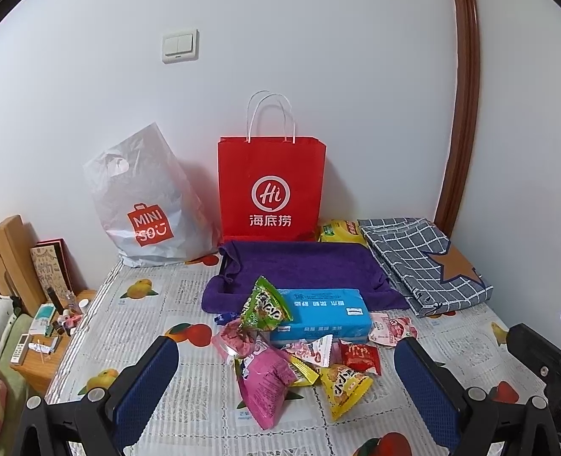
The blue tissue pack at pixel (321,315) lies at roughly 36.3cm from the camera.
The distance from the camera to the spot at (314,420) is 25.6cm.
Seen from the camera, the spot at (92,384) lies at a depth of 26.3cm.
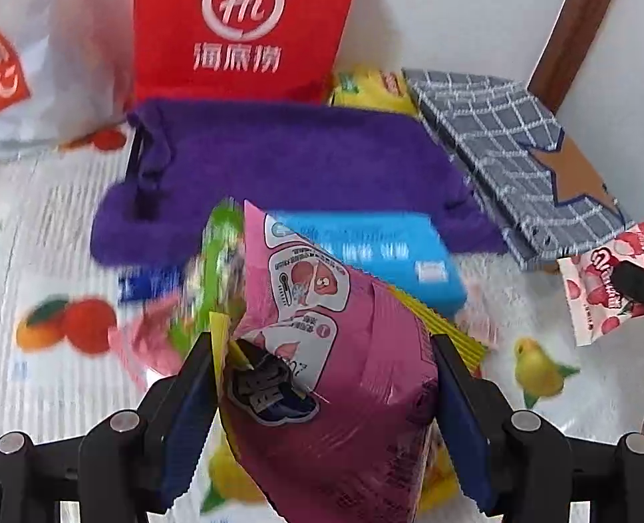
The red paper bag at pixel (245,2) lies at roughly 35.1cm from the camera.
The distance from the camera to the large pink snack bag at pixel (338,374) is 8.8cm.
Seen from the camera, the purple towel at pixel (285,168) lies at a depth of 42.0cm.
